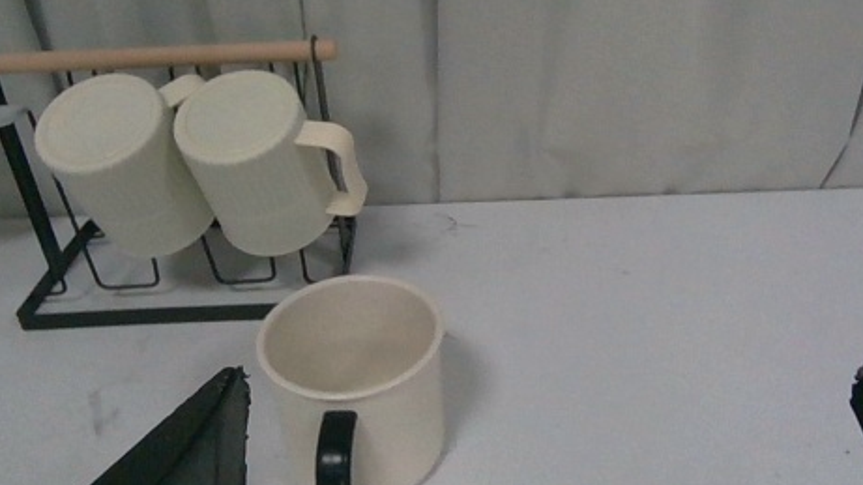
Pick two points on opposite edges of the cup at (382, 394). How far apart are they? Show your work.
Physical size ≈ 8.2 cm
Opposite edges: (279, 425), (441, 378)
Size in pixels = √((441 - 279)² + (425 - 378)²) = 169 px
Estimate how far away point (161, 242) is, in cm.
47.5
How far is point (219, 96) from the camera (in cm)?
44.1
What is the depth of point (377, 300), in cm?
41.7
